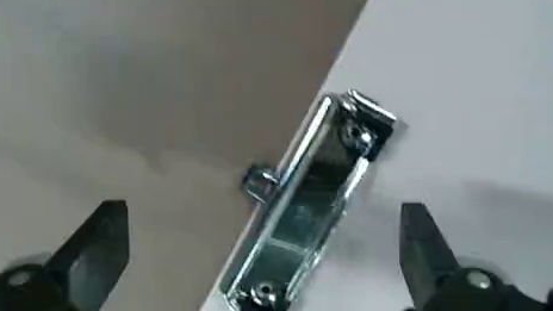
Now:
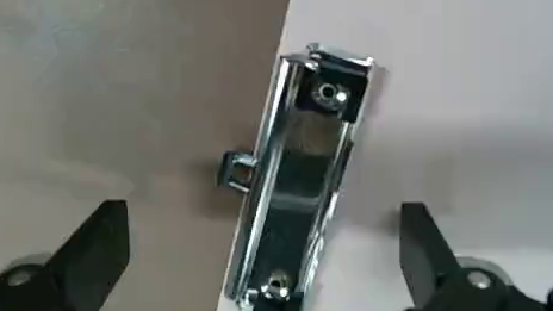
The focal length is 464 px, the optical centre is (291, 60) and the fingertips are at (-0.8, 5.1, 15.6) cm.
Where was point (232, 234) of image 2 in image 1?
[236, 239]
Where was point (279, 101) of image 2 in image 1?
[314, 130]
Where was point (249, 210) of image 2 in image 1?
[259, 220]
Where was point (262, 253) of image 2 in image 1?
[261, 261]
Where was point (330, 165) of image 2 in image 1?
[342, 194]
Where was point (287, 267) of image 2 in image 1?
[279, 278]
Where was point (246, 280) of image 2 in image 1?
[241, 281]
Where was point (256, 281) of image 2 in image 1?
[249, 285]
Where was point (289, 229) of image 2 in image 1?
[290, 244]
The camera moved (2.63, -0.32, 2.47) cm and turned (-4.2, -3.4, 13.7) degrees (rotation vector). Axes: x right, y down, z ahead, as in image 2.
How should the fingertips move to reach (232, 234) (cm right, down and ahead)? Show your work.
In image 1: (236, 239)
Lens distortion: small
Corrected for the turn = (236, 239) rotated by (4.2, 3.4, -13.7) degrees = (303, 205)
Disparity in x = 303 - 232 = 71 px
Pixels from centre = 303 - 291 = 12 px
Depth = (focal length * move right - pixels from centre * move ahead) / disparity = (464 * 2.63 - 12 * 2.47) / 71 = (1220.32 - 29.64) / 71 = 1190.68 / 71 = 16.8 cm
Right of the camera = (x - centre x) * depth / focal length = (232 - 291) * 16.8 / 464 = -2.1 cm
Down from the camera = (y - centre y) * depth / focal length = (234 - 60) * 16.8 / 464 = 6.3 cm
From the fingertips = (right, down, depth) - fingertips = (-2.1, 6.3, 16.8) - (-0.8, 5.1, 15.6) = (-1.3, 1.2, 1.2) cm
Is that point where the fingertips would close? maybe
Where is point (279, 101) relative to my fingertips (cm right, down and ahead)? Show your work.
In image 1: (314, 130)
Lens distortion: small
Corrected for the turn = (314, 130) rotated by (4.2, 3.4, -13.7) degrees = (353, 85)
Disparity in x = 353 - 279 = 74 px
Pixels from centre = 353 - 291 = 62 px
Depth = (focal length * move right - pixels from centre * move ahead) / disparity = (464 * 2.63 - 62 * 2.47) / 74 = (1220.32 - 153.14) / 74 = 1067.18 / 74 = 14.4 cm
Right of the camera = (x - centre x) * depth / focal length = (279 - 291) * 14.4 / 464 = -0.4 cm
Down from the camera = (y - centre y) * depth / focal length = (101 - 60) * 14.4 / 464 = 1.3 cm
From the fingertips = (right, down, depth) - fingertips = (-0.4, 1.3, 14.4) - (-0.8, 5.1, 15.6) = (0.4, -3.8, -1.2) cm
Is that point where the fingertips would close? no
